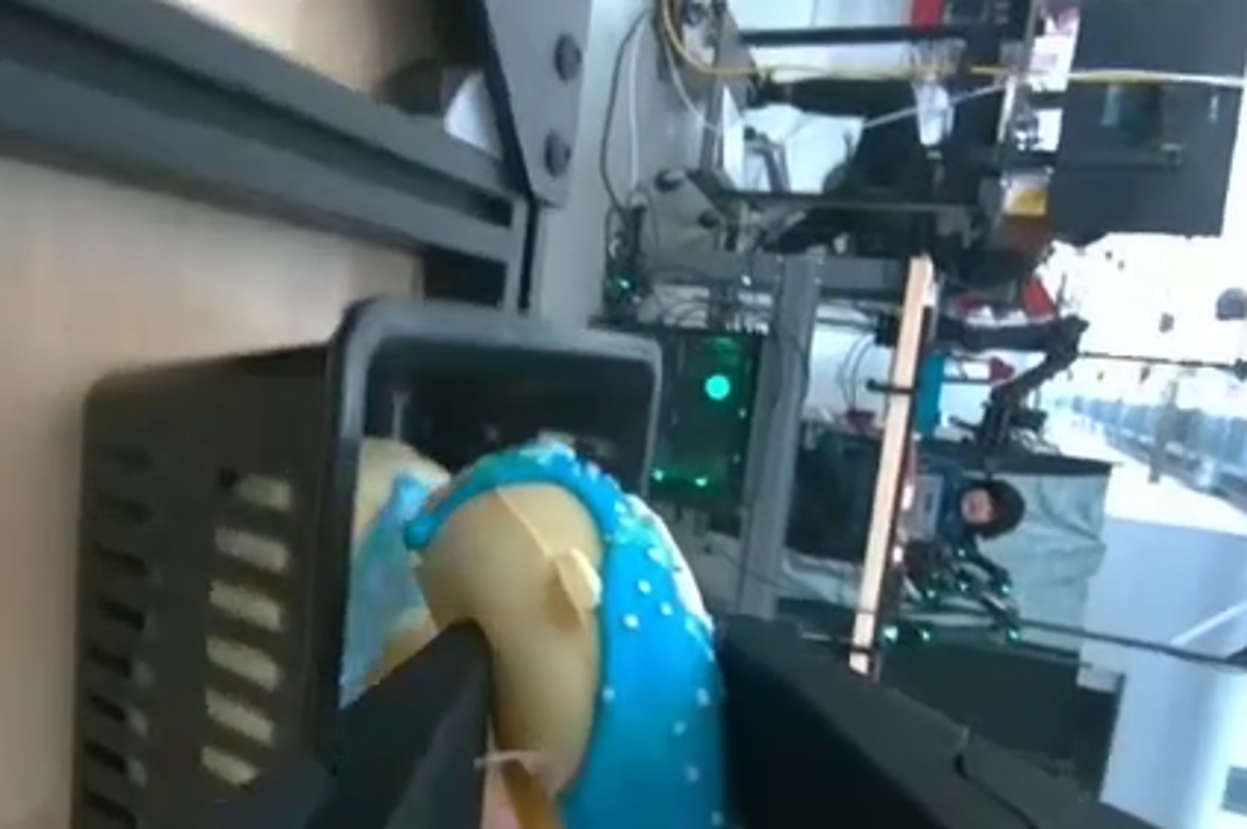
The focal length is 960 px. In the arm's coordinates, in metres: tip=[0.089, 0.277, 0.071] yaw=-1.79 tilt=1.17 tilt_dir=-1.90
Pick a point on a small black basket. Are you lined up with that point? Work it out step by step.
Small black basket: at (216, 545)
Going straight down, the gripper lands at: (126, 545)
Offset right in the picture ≈ -0.007 m (as if seen from straight overhead; perspective puts the point's pixel right of the landing spot)
Offset up in the picture ≈ 0.009 m
Picture right, in the arm's axes = (cos(yaw), sin(yaw)) = (cos(-1.79), sin(-1.79)) = (-0.217, -0.976)
Picture up, in the arm's axes = (-sin(yaw), cos(yaw)) = (0.976, -0.217)
Move = offset right · picture right + offset up · picture up = -0.007 · (-0.217, -0.976) + 0.009 · (0.976, -0.217) = (0.010, 0.005) m
Target = tip + move = (0.089, 0.277) + (0.010, 0.005) = (0.099, 0.282) m
Length of the move = √(0.010² + 0.005²) = 0.011 m
Lined up (within 0.02 m)? 0.011 < 0.02, so yes
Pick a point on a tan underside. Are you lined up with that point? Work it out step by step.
Tan underside: at (527, 645)
Going straight down, the gripper lands at: (126, 545)
Offset right in the picture ≈ -0.014 m (as if seen from straight overhead; perspective puts the point's pixel right of the landing spot)
Offset up in the picture ≈ 0.009 m (as if seen from straight overhead; perspective puts the point's pixel below the landing spot)
Picture right, in the arm's axes = (cos(yaw), sin(yaw)) = (cos(-1.79), sin(-1.79)) = (-0.217, -0.976)
Picture up, in the arm's axes = (-sin(yaw), cos(yaw)) = (0.976, -0.217)
Move = offset right · picture right + offset up · picture up = -0.014 · (-0.217, -0.976) + 0.009 · (0.976, -0.217) = (0.012, 0.012) m
Target = tip + move = (0.089, 0.277) + (0.012, 0.012) = (0.101, 0.289) m
Length of the move = √(0.012² + 0.012²) = 0.017 m
Lined up (within 0.02 m)? 0.017 < 0.02, so yes
